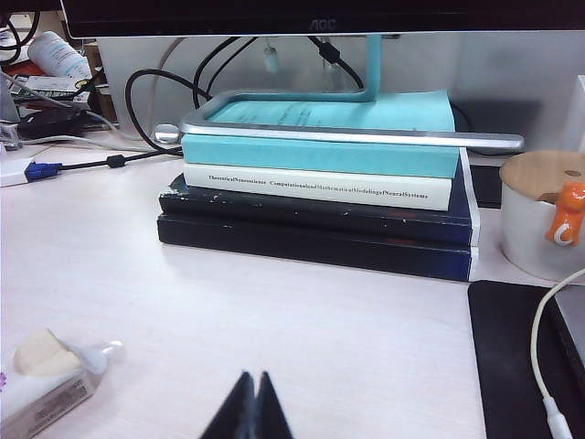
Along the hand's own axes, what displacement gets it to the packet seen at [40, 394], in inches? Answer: Head 5.5 in left, 5.0 in down and 3.3 in forward.
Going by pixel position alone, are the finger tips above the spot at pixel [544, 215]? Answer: No.
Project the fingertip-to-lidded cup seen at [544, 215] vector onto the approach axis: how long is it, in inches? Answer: It's 8.1 in.
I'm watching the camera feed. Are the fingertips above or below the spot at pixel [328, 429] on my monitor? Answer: In the image, the fingertips are above the spot at pixel [328, 429].
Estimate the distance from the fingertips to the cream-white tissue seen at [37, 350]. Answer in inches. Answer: The gap is 9.1 in.
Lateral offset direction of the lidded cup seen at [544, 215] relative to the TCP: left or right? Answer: Right, no doubt.
